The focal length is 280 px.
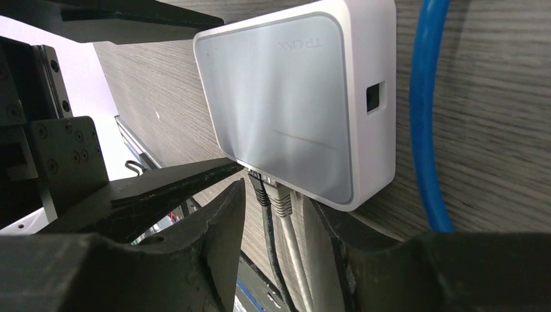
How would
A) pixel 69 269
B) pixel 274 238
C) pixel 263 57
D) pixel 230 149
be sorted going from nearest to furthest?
pixel 69 269, pixel 263 57, pixel 230 149, pixel 274 238

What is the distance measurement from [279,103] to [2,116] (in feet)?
0.32

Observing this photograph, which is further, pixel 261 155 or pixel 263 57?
pixel 261 155

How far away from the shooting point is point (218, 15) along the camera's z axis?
157 mm

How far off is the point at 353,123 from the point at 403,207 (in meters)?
0.05

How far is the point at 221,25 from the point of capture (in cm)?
14.6

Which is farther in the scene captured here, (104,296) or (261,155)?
(261,155)

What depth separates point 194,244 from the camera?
6.8 cm

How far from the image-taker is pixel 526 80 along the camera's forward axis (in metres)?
0.07

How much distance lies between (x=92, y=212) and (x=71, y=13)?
77 mm

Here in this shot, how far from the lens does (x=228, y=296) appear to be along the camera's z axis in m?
0.10

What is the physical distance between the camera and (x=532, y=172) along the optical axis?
71 millimetres

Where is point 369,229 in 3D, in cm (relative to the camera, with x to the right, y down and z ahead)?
(2.8, 2.2, 8.4)

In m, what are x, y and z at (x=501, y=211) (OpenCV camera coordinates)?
(0.065, 0.016, 0.081)

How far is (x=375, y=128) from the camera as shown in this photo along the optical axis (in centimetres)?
8.8

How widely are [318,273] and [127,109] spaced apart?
521mm

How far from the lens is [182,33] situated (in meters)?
0.14

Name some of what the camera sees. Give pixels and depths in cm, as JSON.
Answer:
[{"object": "plugs", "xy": [269, 192], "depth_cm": 16.1}]
